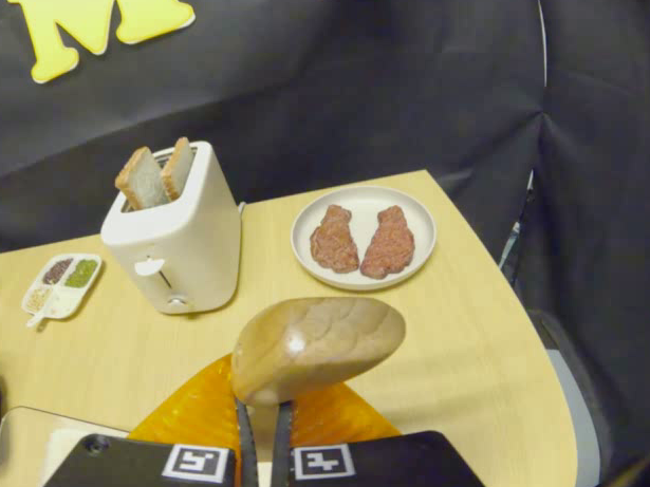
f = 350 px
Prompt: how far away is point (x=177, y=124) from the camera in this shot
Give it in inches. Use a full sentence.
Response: The camera sees point (x=177, y=124) at a depth of 22.3 inches.

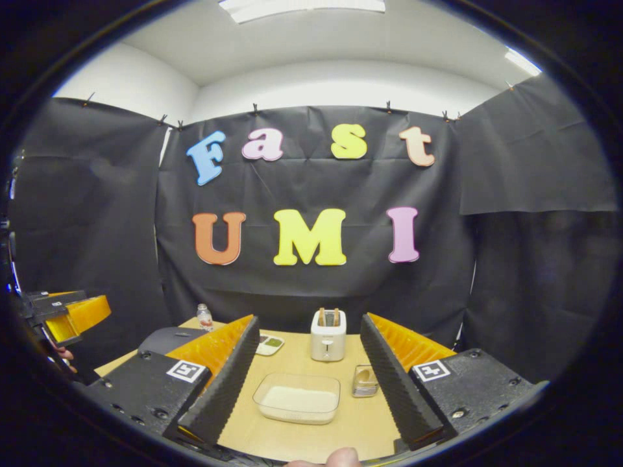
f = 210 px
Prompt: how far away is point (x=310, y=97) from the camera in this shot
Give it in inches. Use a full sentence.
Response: The camera sees point (x=310, y=97) at a depth of 50.1 inches.

